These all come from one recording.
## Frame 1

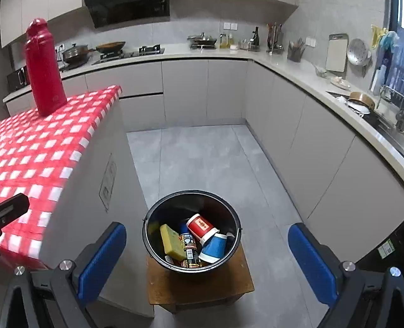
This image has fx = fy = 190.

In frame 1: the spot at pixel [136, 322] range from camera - 0.705 m
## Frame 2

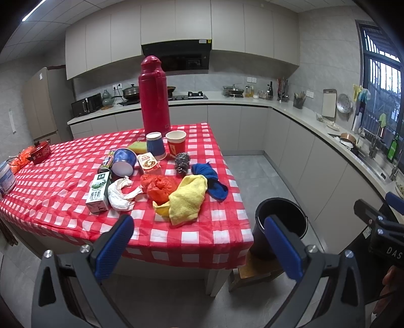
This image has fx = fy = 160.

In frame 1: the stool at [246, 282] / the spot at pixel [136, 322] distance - 0.669 m
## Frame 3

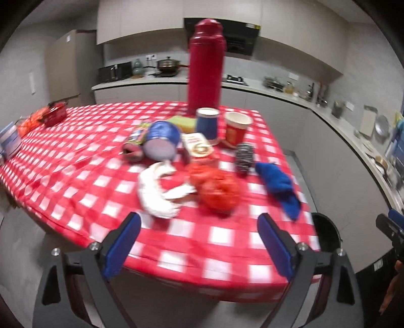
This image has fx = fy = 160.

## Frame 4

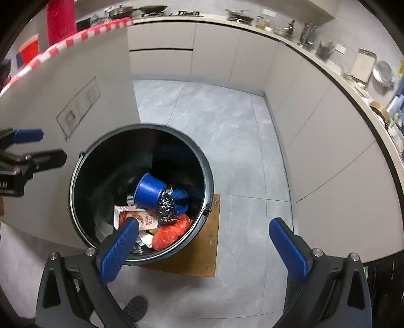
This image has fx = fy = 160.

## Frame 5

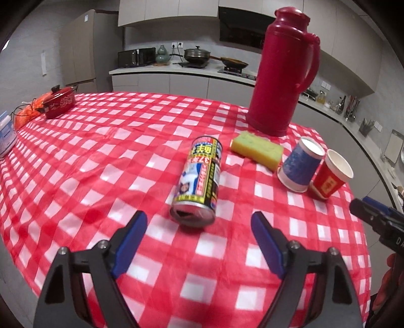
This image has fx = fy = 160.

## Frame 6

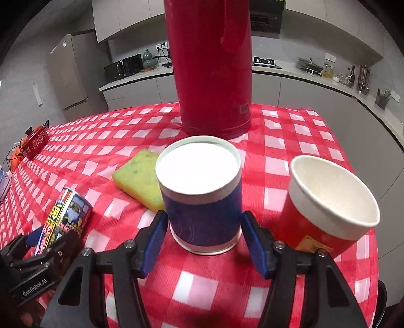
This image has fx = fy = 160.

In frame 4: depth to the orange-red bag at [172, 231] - 0.325 m
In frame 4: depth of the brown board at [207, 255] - 0.385 m
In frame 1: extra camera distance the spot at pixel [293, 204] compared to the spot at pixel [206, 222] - 0.783 m
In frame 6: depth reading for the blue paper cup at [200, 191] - 0.086 m
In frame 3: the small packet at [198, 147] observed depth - 0.332 m
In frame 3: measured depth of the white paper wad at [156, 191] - 0.233 m
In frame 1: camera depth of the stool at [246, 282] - 0.549 m
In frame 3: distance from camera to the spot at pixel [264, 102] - 1.531 m
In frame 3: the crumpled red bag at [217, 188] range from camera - 0.232 m
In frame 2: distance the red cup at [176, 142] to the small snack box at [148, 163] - 0.109 m
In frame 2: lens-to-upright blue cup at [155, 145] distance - 0.499 m
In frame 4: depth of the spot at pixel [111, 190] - 0.320 m
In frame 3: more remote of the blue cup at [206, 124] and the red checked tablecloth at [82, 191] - The blue cup
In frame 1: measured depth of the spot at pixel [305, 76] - 1.132 m
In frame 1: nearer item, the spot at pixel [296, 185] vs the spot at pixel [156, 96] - The spot at pixel [296, 185]
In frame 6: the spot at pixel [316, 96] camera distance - 1.029 m
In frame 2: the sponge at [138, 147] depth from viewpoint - 0.565 m
